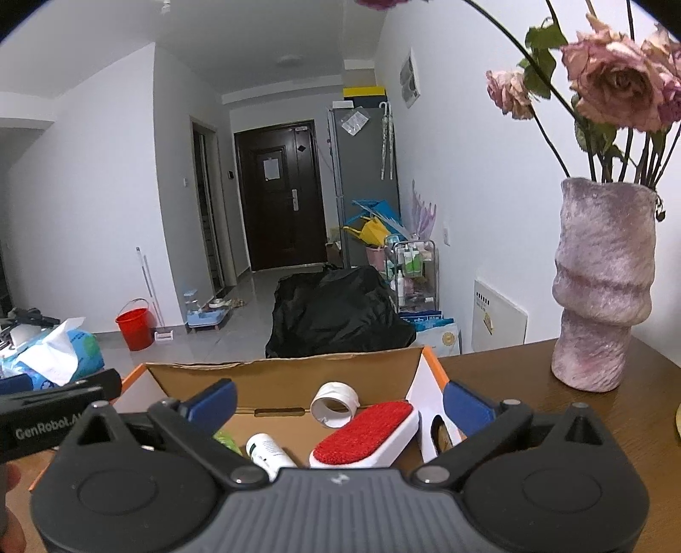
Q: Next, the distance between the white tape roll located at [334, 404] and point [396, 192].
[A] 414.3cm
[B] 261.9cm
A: B
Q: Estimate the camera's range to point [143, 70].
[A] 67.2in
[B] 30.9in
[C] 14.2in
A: A
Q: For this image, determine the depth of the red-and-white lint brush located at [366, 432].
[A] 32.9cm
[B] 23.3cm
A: B
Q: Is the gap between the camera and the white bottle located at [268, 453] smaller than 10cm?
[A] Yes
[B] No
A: B
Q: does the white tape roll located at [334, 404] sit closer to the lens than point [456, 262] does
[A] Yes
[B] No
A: A
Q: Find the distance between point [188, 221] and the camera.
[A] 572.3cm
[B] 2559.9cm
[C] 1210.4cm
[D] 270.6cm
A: D
